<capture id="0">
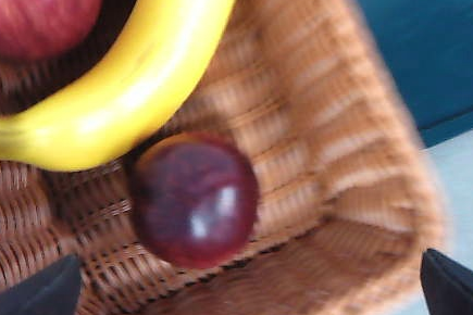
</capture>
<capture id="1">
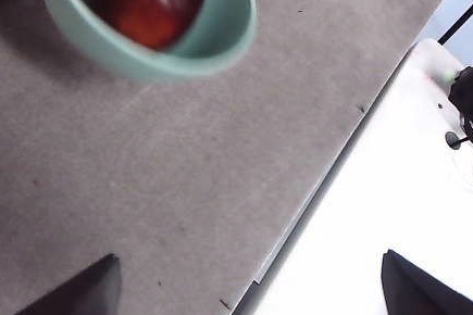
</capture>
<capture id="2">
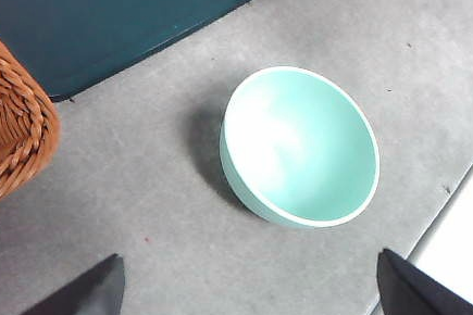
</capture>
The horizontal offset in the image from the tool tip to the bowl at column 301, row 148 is 3.9 cm to the right.
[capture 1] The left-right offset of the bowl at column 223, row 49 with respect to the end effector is 1.9 cm to the left.
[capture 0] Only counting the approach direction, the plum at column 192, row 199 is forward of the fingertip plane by 7.2 cm.
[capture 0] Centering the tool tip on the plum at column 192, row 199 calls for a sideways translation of 2.5 cm to the left.
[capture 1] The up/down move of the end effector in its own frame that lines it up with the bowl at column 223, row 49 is 2.1 cm up.
